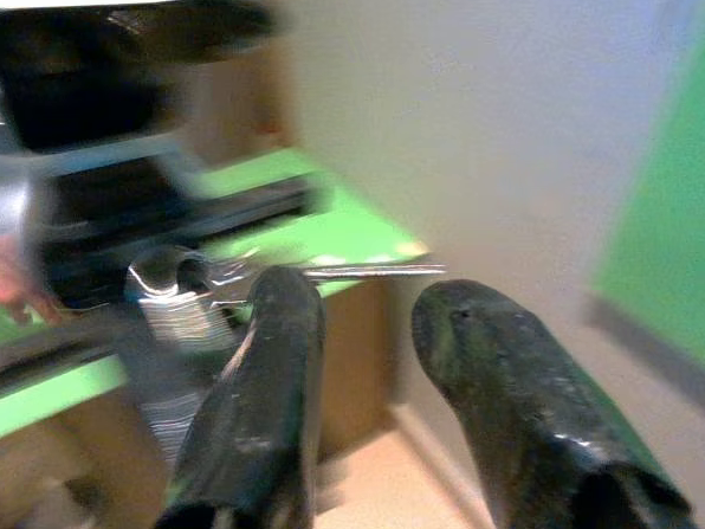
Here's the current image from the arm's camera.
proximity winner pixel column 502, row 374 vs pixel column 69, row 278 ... Pixel column 502, row 374
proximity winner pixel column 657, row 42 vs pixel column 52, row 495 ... Pixel column 657, row 42
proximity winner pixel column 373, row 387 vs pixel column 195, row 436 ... Pixel column 195, row 436
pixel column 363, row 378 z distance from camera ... 90 cm
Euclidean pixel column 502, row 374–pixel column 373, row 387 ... 90 cm
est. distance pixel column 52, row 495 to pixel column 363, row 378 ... 58 cm
